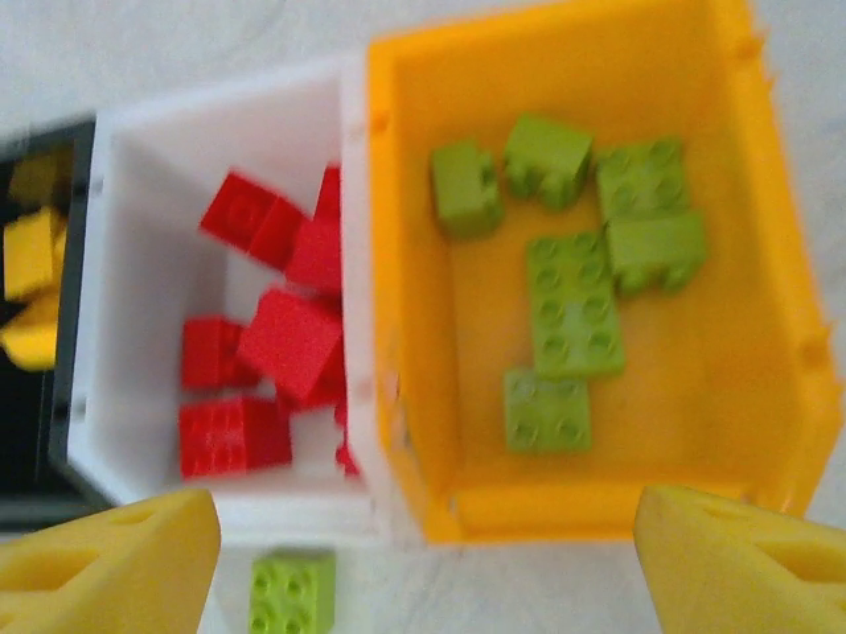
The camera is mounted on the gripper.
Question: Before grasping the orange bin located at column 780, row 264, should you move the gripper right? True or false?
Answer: True.

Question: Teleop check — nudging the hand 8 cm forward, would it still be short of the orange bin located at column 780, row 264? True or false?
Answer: False.

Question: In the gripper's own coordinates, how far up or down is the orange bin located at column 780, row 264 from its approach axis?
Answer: 2.5 cm up.

